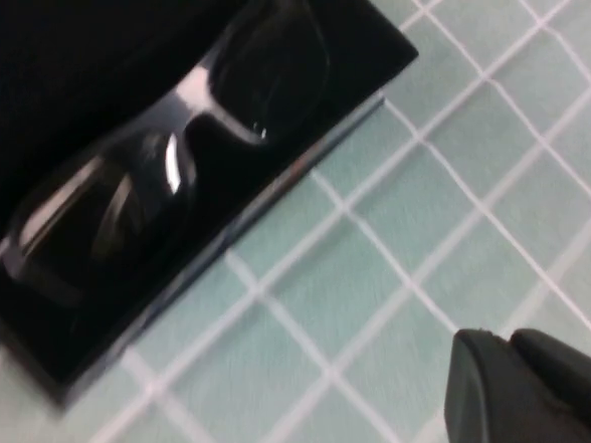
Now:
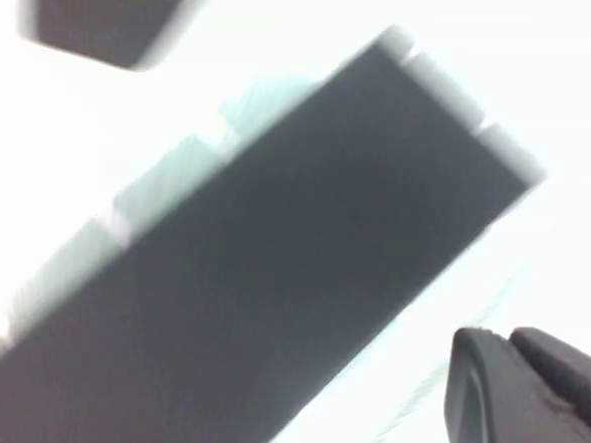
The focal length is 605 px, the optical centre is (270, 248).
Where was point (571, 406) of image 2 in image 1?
on the gripper
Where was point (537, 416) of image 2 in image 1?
on the gripper
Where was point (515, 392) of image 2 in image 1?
on the gripper
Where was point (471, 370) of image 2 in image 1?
on the gripper
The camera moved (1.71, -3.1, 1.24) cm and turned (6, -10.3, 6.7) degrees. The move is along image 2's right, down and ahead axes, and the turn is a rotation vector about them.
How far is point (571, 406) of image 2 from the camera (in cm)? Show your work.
Match in image 1: it moves with the camera, so can't triangulate
Depth ≈ 8.5 cm
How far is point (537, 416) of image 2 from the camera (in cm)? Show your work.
Match in image 1: it moves with the camera, so can't triangulate
Depth ≈ 8.1 cm
